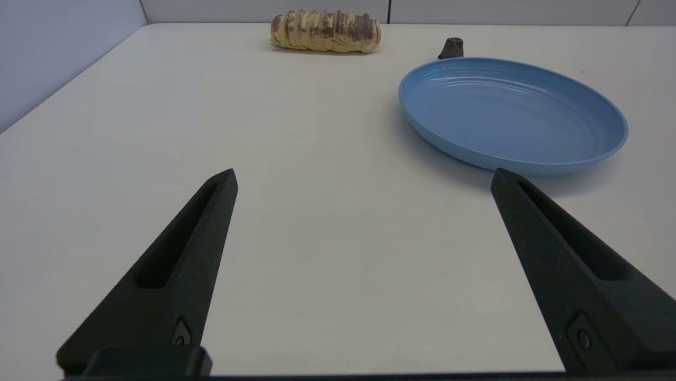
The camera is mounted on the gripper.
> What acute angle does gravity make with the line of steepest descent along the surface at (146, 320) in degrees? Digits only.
82
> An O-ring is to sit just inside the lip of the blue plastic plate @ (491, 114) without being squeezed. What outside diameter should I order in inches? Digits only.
7.4
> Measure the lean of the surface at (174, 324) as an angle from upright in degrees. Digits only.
4
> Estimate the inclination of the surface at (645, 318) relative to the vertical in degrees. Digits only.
81
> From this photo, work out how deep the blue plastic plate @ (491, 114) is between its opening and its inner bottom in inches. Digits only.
0.9
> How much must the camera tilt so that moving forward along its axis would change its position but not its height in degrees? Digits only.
42
